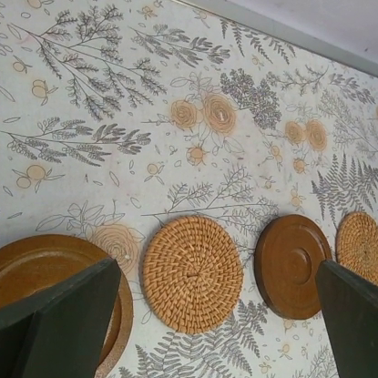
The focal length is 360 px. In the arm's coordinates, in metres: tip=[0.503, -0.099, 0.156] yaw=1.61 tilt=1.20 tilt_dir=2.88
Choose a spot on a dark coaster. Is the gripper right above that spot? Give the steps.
Dark coaster: pixel (32, 280)
Spot straight below the gripper: (103, 280)
Gap right in the picture ≈ -0.048 m
Gap up in the picture ≈ -0.002 m
Picture right, in the arm's axes = (cos(yaw), sin(yaw)) = (cos(1.61), sin(1.61)) = (-0.039, 0.999)
Picture up, in the arm's axes = (-sin(yaw), cos(yaw)) = (-0.999, -0.039)
Move = gap right · picture right + gap up · picture up = -0.048 · (-0.039, 0.999) + (-0.002) · (-0.999, -0.039) = (0.004, -0.048) m
Goal = tip + move = (0.503, -0.099) + (0.004, -0.048) = (0.507, -0.147) m
Length of the move = √(0.004² + (-0.048)²) = 0.048 m
Lined up (within 0.02 m)? 0.048 ≥ 0.02, so no
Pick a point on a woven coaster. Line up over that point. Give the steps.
Woven coaster: pixel (191, 273)
Spot straight below the gripper: (103, 280)
Gap right in the picture ≈ 0.071 m
Gap up in the picture ≈ 0.008 m
Picture right, in the arm's axes = (cos(yaw), sin(yaw)) = (cos(1.61), sin(1.61)) = (-0.039, 0.999)
Picture up, in the arm's axes = (-sin(yaw), cos(yaw)) = (-0.999, -0.039)
Move = gap right · picture right + gap up · picture up = 0.071 · (-0.039, 0.999) + 0.008 · (-0.999, -0.039) = (-0.011, 0.071) m
Goal = tip + move = (0.503, -0.099) + (-0.011, 0.071) = (0.492, -0.028) m
Length of the move = √((-0.011)² + 0.071²) = 0.072 m
Lined up to begin with (within 0.02 m)? 0.072 ≥ 0.02, so no
